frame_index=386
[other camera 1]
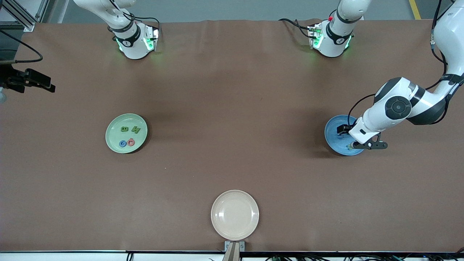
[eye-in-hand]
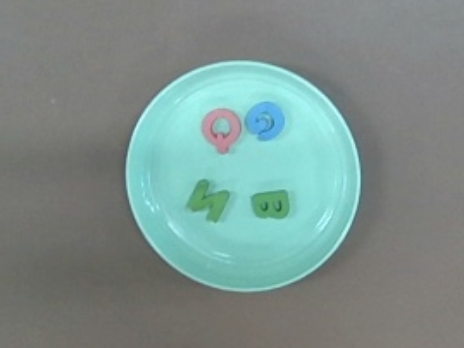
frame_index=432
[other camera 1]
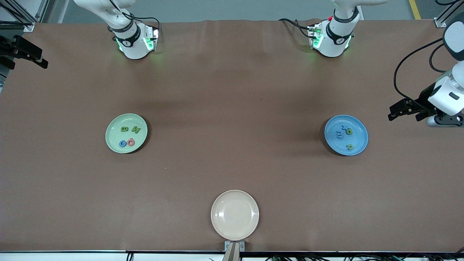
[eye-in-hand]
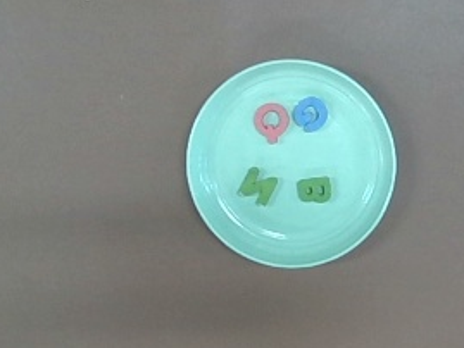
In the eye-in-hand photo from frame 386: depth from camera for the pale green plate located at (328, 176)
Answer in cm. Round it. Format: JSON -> {"answer_cm": 58}
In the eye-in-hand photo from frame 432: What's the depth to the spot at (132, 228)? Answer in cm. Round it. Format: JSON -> {"answer_cm": 69}
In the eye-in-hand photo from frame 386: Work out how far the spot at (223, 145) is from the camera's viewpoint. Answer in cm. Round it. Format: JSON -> {"answer_cm": 58}
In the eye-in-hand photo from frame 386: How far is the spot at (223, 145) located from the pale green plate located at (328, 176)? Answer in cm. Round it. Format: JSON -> {"answer_cm": 9}
